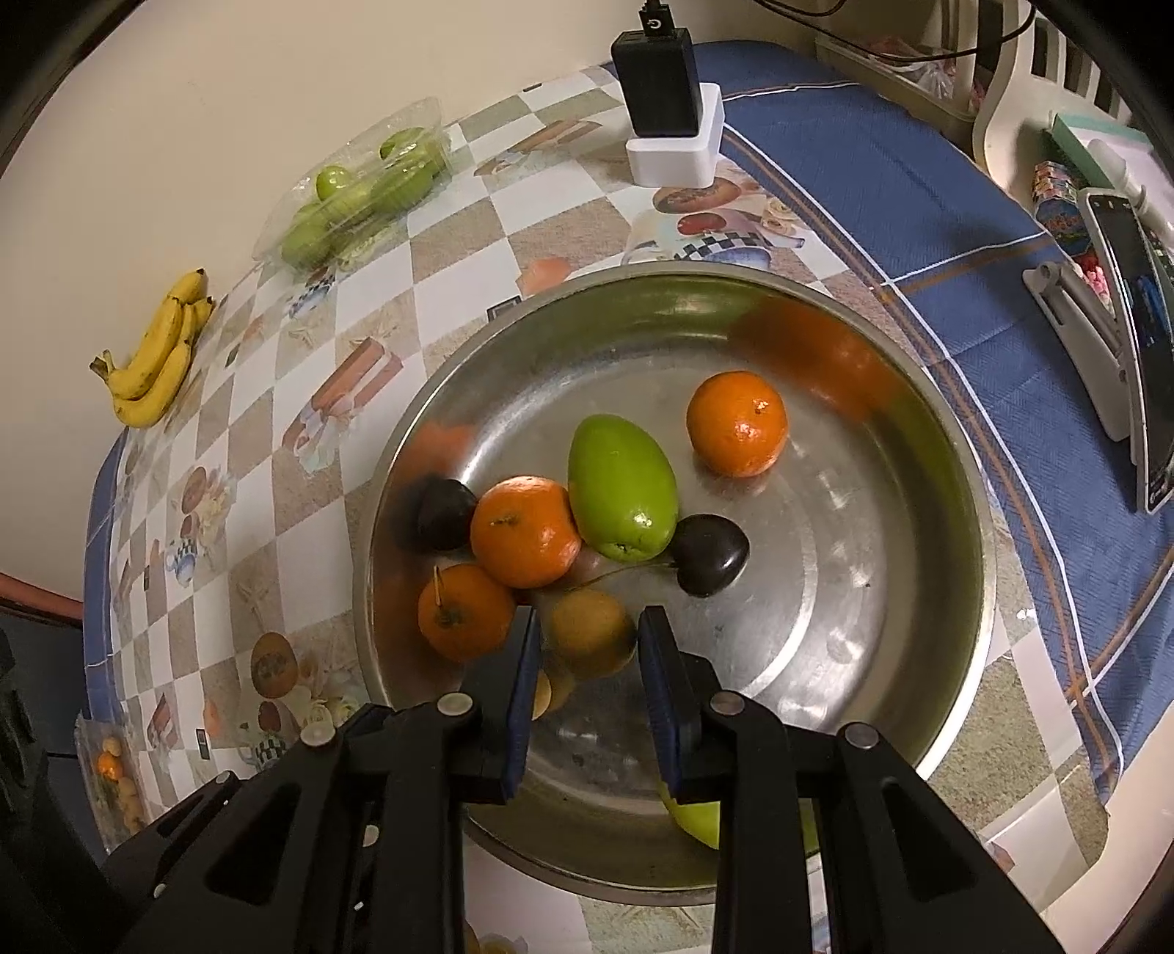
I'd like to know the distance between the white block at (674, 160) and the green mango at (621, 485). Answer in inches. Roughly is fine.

That's roughly 8 in.

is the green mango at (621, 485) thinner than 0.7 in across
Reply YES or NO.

NO

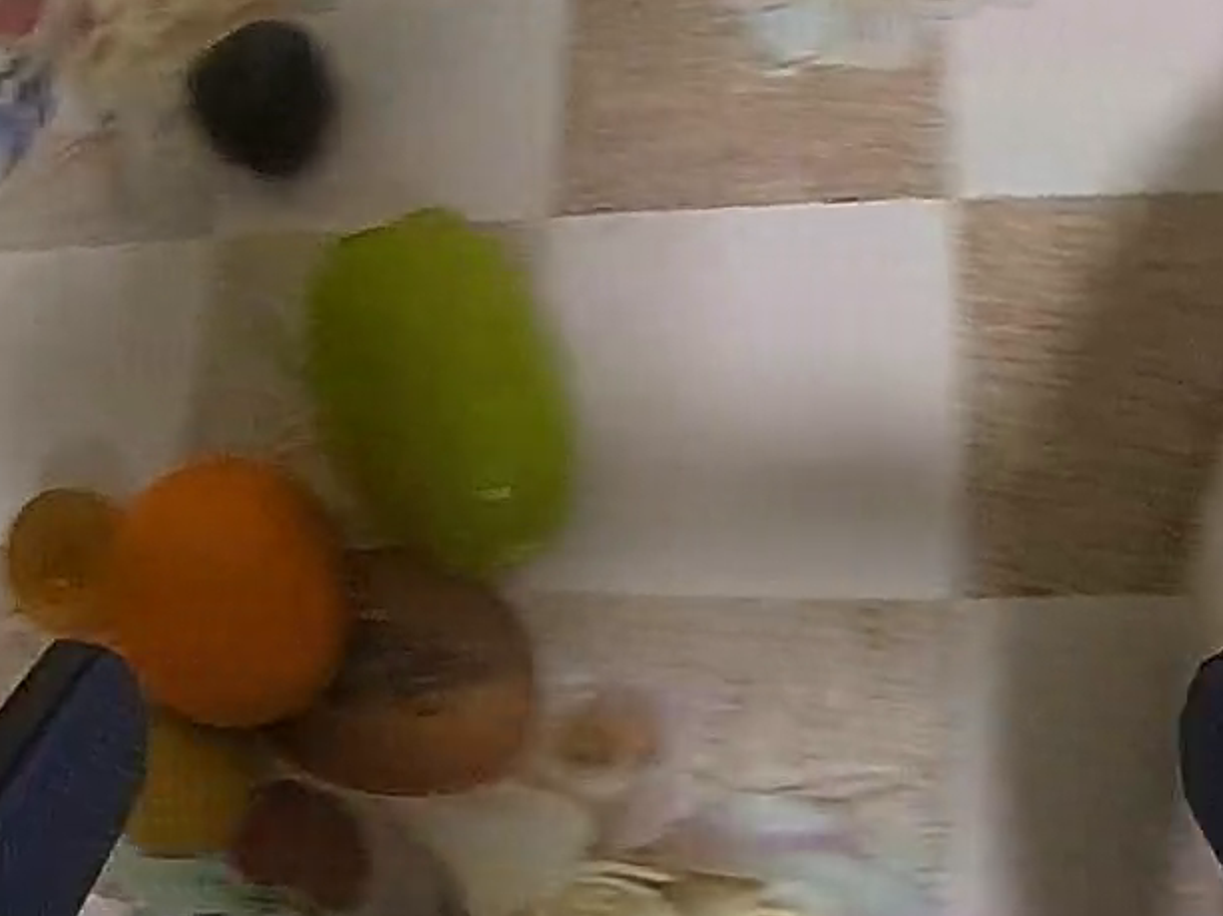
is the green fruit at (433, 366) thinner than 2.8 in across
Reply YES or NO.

YES

